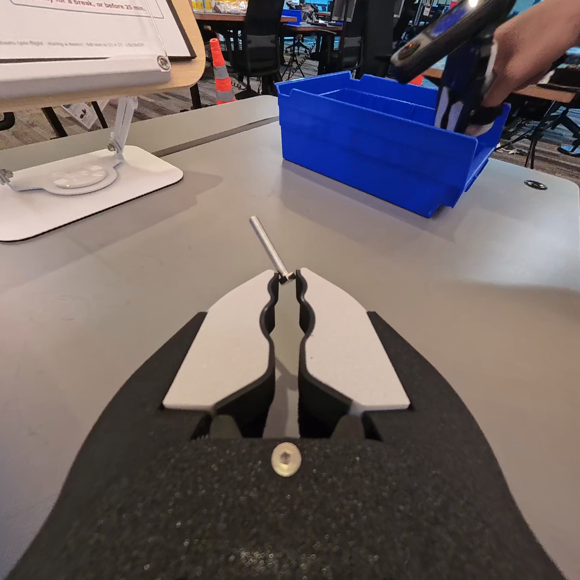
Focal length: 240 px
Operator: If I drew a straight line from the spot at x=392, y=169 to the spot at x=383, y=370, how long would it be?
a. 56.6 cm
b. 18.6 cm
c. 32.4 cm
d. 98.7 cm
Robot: c. 32.4 cm
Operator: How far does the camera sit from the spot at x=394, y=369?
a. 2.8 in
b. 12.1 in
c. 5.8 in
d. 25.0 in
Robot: a. 2.8 in
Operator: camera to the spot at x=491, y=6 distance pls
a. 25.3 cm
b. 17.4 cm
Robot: a. 25.3 cm
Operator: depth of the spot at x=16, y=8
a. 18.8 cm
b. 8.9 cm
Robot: a. 18.8 cm
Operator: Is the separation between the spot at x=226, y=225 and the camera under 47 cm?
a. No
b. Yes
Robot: b. Yes
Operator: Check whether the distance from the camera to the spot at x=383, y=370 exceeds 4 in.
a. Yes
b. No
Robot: b. No
